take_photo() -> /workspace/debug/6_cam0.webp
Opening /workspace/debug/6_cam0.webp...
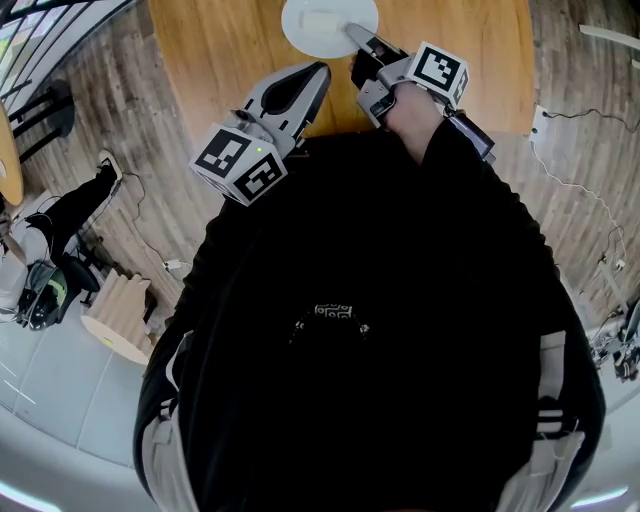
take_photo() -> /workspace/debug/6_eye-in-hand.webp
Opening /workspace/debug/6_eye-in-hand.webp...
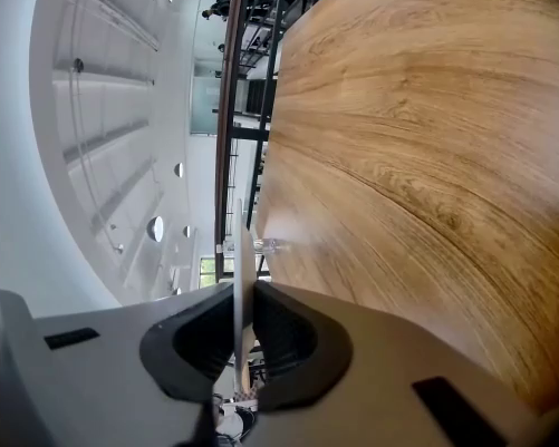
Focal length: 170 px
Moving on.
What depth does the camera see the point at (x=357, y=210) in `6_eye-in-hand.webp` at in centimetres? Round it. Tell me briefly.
29cm, roughly.
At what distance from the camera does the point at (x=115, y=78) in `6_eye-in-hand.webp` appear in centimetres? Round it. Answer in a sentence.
I'd estimate 167cm.
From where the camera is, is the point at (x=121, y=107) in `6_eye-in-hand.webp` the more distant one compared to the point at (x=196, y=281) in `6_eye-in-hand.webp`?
No
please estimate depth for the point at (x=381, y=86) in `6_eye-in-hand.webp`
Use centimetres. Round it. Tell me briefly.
Roughly 20cm.
